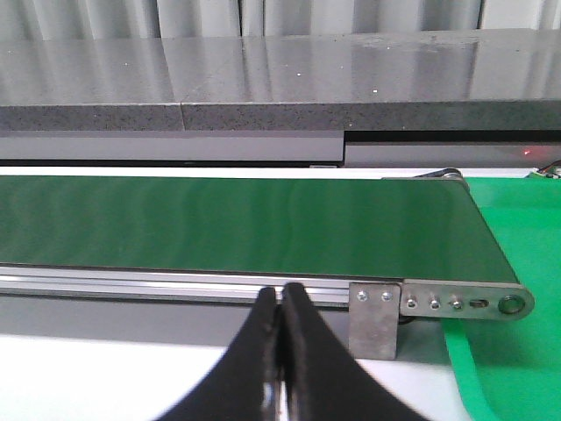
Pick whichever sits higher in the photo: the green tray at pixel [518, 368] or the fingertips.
the fingertips

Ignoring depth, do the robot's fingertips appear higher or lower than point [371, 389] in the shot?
higher

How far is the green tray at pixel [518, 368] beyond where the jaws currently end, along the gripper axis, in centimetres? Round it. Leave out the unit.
14

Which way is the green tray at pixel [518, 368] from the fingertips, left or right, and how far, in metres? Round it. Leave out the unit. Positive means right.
0.16

